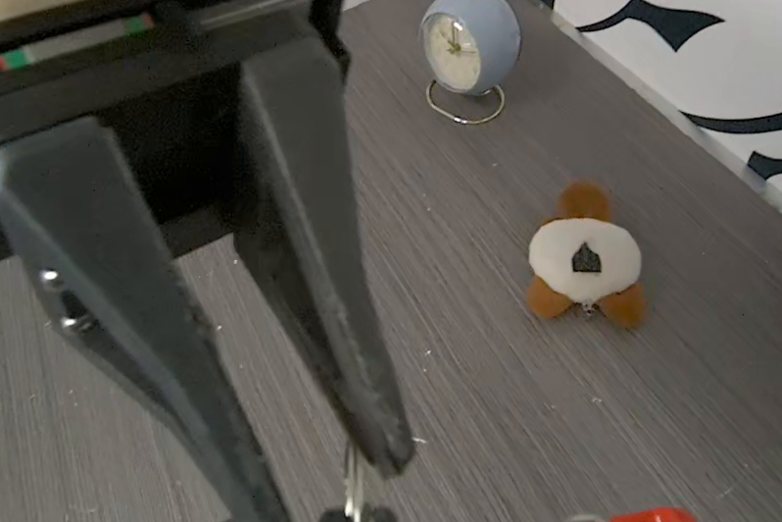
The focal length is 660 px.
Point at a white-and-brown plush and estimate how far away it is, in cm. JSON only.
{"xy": [585, 253], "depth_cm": 46.1}
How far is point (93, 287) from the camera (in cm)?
11.7
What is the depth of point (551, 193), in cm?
54.5
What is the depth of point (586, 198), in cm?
49.9
